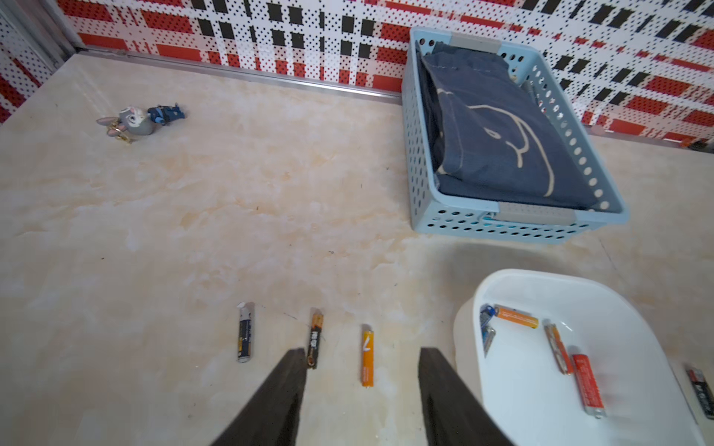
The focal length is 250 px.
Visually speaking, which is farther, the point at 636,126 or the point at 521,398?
the point at 636,126

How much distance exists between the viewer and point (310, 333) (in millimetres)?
231

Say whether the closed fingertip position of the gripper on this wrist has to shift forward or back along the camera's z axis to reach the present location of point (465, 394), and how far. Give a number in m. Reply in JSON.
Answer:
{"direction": "back", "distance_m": 0.025}

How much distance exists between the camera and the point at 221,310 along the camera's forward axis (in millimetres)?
238

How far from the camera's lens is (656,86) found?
0.442m

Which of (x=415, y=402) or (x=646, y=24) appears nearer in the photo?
(x=415, y=402)

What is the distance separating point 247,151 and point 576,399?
44.4 cm

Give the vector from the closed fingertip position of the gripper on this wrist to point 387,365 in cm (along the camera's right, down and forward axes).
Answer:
(2.5, 7.7, 14.0)

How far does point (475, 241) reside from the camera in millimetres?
312

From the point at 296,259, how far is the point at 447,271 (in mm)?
170

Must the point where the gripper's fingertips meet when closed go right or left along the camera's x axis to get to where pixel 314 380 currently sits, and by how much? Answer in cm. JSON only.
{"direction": "left", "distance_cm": 4.1}

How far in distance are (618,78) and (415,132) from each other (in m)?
0.426

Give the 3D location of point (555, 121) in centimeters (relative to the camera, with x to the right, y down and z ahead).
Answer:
(26.8, -12.8, 34.7)

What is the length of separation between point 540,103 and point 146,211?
1.753ft

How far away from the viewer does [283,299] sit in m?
0.250

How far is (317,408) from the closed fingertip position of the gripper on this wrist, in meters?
0.158

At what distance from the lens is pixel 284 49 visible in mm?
422

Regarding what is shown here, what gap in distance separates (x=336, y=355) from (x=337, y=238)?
0.113 meters

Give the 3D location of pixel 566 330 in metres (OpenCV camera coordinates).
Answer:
(0.222, 0.111, 0.271)

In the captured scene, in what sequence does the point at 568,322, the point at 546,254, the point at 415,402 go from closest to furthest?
1. the point at 415,402
2. the point at 568,322
3. the point at 546,254

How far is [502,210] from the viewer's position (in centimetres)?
23.3

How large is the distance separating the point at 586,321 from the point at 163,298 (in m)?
0.418

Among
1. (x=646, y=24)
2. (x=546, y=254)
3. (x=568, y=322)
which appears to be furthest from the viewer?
(x=646, y=24)

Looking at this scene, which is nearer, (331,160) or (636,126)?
(331,160)

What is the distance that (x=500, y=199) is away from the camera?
257mm

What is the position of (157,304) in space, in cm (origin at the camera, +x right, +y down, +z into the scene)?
(-19.0, 7.3, 23.3)

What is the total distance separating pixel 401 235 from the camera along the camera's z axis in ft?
0.991
